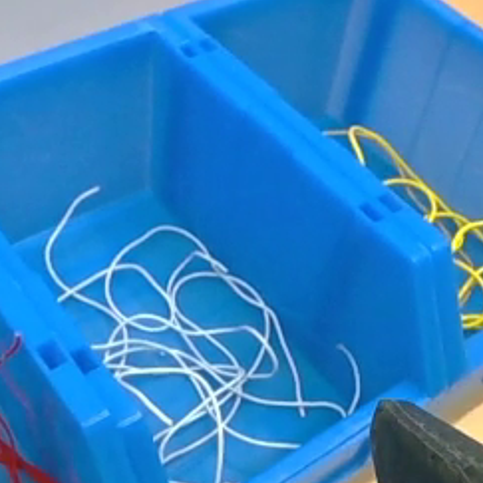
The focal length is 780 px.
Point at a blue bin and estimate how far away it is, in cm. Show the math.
Location: (116, 110)
Endpoints: (92, 37), (341, 477)
Apparent size = sqrt((341 - 92)**2 + (477 - 37)**2) = 506 px
Actual size ~ 24.6 cm
Distance from the camera = focal length * actual size / apparent size = 780 * 24.6 / 506 = 37.9 cm
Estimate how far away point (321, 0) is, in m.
0.447
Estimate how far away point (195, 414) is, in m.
0.392
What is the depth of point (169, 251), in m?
0.458
